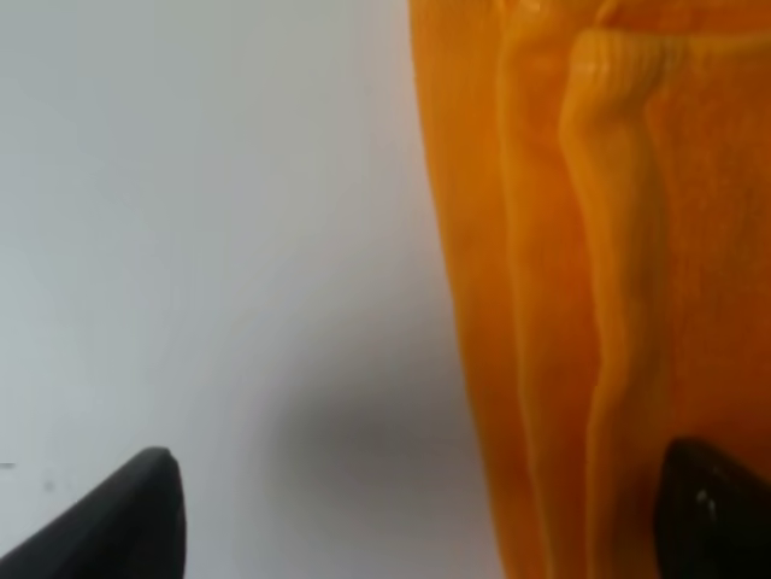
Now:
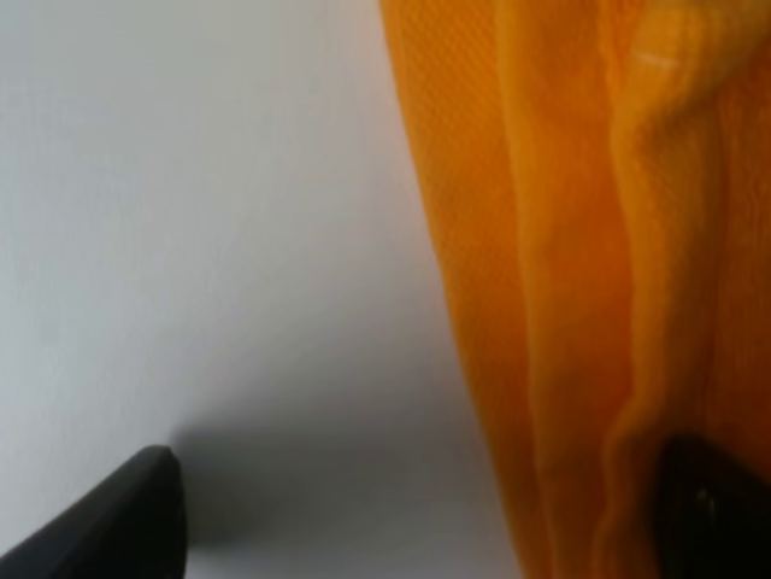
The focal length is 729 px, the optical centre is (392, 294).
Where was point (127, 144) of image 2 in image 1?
[219, 239]
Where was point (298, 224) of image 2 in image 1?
[343, 305]
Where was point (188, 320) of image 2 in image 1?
[253, 375]
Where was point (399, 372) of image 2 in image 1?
[414, 424]
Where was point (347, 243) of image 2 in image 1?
[379, 321]
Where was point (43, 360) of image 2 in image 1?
[139, 400]
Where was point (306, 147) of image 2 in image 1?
[353, 248]
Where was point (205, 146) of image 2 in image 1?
[277, 243]
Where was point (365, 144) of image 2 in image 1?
[398, 247]
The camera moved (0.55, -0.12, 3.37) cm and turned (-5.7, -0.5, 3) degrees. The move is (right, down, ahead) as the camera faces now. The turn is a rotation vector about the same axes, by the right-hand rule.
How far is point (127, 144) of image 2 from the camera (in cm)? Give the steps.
Match in image 1: (219, 239)
Lens distortion: small
Corrected for the turn = (219, 239) rotated by (5.7, 0.5, -3) degrees = (219, 175)
Disparity in x = 219 - 127 = 92 px
Pixels from centre = 219 - 392 = -173 px
Depth = (focal length · move right - pixels from centre · move ahead) / disparity = (729 · 0.55 - (-173) · 3.37) / 92 = (400.95 - (-583.01)) / 92 = 983.96 / 92 = 10.7 cm
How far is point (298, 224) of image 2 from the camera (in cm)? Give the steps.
Match in image 1: (343, 305)
Lens distortion: small
Corrected for the turn = (343, 305) rotated by (5.7, 0.5, -3) degrees = (348, 235)
Disparity in x = 348 - 298 = 50 px
Pixels from centre = 348 - 392 = -44 px
Depth = (focal length · move right - pixels from centre · move ahead) / disparity = (729 · 0.55 - (-44) · 3.37) / 50 = (400.95 - (-148.28)) / 50 = 549.23 / 50 = 11.0 cm
